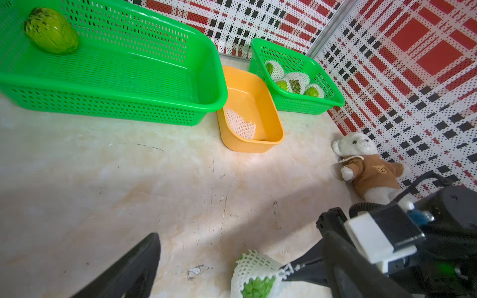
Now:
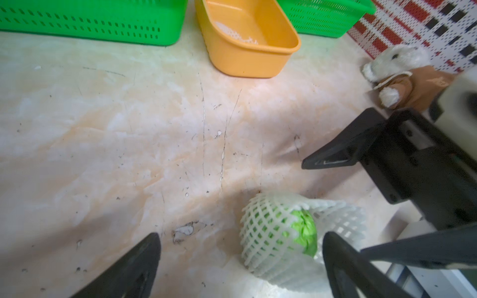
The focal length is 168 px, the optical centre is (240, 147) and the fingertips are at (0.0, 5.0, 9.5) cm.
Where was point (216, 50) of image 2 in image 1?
[225, 135]
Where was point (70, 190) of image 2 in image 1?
[129, 237]
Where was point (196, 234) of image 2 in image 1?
[202, 274]
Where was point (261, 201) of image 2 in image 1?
[247, 263]
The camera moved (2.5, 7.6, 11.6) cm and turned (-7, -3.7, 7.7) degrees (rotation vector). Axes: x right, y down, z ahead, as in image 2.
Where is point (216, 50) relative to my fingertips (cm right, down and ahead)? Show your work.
Match in image 1: (225, 135)
Lens distortion: small, but non-square pixels can throw off triangulation
Depth ≈ 25.9 cm
Right of the camera ≈ -3.8 cm
Down from the camera ≈ -14.0 cm
Offset = (right, down, depth) - fingertips = (-3.8, -14.0, 25.9) - (0.0, 5.0, 9.5) = (-3.8, -19.0, 16.4) cm
If I closed now, would that point be between the fingertips? no
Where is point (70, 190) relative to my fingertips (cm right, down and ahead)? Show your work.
Match in image 1: (129, 237)
Lens distortion: small
Without the rotation = (129, 237) rotated by (7, 3.7, -7.7) degrees = (160, 221)
Shift in x = 160 - 70 = 90 px
Pixels from centre = 160 - 240 = -80 px
Depth = (focal length × move right - pixels from centre × move ahead) / shift = (168 × 2.5 - (-80) × 11.6) / 90 = (420 - (-928)) / 90 = 1348 / 90 = 15.0 cm
Right of the camera ≈ -15.3 cm
Down from the camera ≈ 3.6 cm
Offset = (right, down, depth) - fingertips = (-15.3, 3.6, 15.0) - (0.0, 5.0, 9.5) = (-15.3, -1.4, 5.5) cm
If I closed now, would that point be between the fingertips? no
